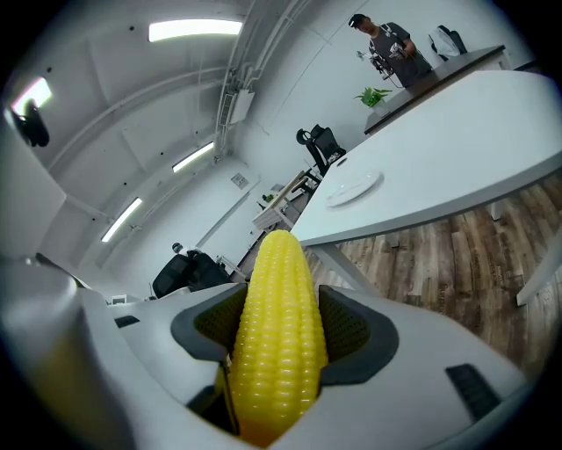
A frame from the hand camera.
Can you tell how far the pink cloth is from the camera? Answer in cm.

Not in frame.

